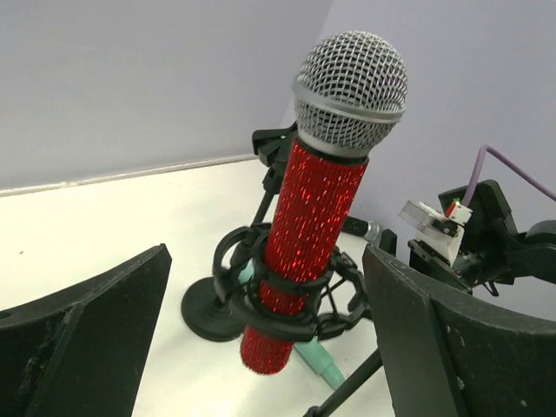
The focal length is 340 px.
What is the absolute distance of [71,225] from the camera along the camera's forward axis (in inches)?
21.30

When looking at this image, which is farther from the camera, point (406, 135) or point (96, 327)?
point (406, 135)

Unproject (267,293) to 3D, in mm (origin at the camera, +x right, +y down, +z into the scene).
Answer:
(-8, 48, 205)

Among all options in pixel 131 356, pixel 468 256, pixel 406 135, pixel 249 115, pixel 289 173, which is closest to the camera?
pixel 131 356

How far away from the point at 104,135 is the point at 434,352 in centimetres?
66.0

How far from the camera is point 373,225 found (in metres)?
0.832

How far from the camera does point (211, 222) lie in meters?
0.673

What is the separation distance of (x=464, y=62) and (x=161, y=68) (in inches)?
22.53

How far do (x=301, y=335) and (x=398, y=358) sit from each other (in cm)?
9.2

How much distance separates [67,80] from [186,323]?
404 mm

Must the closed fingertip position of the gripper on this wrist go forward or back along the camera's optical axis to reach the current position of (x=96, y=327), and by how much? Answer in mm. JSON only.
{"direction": "back", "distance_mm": 58}

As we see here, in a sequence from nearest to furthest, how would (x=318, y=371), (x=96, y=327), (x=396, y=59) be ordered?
(x=96, y=327) → (x=396, y=59) → (x=318, y=371)

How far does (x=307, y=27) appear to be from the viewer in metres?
0.784

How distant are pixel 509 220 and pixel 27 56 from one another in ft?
2.191

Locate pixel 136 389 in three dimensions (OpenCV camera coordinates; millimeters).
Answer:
(-50, 62, 117)

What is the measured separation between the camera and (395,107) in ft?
0.483

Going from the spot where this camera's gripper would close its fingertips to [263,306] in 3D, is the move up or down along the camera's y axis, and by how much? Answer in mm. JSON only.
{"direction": "down", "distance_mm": 38}

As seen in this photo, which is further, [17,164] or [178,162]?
[178,162]

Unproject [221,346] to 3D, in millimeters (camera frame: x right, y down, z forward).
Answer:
(-84, 190, 483)

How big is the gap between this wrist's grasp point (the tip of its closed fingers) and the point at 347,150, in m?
0.060

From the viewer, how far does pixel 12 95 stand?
0.471 metres

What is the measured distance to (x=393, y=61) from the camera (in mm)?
147

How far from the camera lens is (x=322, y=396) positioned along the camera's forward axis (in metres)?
0.483

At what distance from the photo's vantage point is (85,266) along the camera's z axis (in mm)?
496

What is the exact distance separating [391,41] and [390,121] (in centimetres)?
69.8

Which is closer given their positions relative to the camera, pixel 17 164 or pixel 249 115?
pixel 17 164

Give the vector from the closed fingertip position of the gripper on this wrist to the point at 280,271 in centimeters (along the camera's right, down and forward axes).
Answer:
(0.6, 1.5, 4.9)
